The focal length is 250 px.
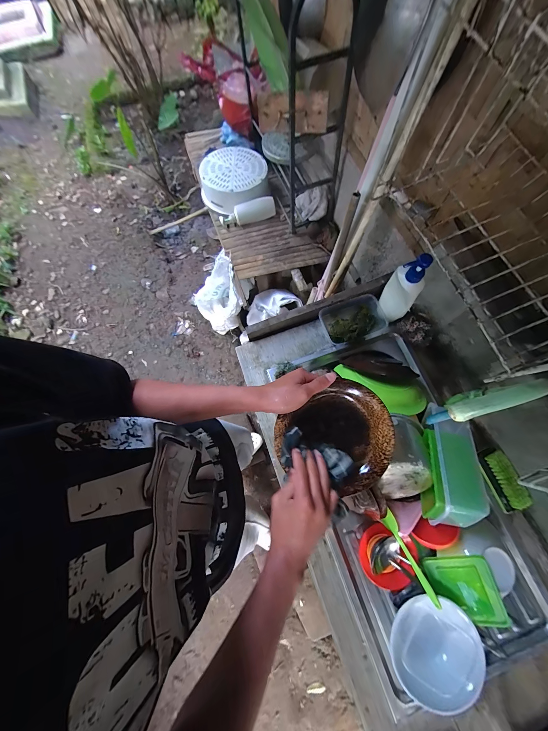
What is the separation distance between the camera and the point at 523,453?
54.6 cm

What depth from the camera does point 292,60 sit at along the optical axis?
2.163ft

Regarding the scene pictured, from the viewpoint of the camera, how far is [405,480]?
50.1 cm

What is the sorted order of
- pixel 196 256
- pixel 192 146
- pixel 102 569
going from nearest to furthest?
pixel 102 569, pixel 192 146, pixel 196 256

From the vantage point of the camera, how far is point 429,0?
399 mm

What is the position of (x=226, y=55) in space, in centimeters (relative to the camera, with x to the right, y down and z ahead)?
(-21.5, -140.6, 113.8)

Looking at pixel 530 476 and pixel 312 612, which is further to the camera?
pixel 312 612

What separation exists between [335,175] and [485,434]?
39.37 inches

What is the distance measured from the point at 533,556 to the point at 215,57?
202.1 cm

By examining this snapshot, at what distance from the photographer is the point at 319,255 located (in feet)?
3.555

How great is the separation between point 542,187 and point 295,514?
686mm

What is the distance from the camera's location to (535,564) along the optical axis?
0.576 metres

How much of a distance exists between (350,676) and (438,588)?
0.855 ft

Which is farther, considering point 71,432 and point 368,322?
point 368,322

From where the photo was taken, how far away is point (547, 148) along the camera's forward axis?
41.7 centimetres

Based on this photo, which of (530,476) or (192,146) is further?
(192,146)

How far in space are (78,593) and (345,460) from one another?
34.6 cm

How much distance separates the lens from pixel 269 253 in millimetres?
1078

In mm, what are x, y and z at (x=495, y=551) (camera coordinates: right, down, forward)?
(449, 377, 508)

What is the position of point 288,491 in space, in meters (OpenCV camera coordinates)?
(0.021, 0.192, 0.381)

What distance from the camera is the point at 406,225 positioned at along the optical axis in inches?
29.42

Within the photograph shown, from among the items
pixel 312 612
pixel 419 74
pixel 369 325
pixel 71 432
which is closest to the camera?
pixel 71 432

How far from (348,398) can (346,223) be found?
0.533 metres
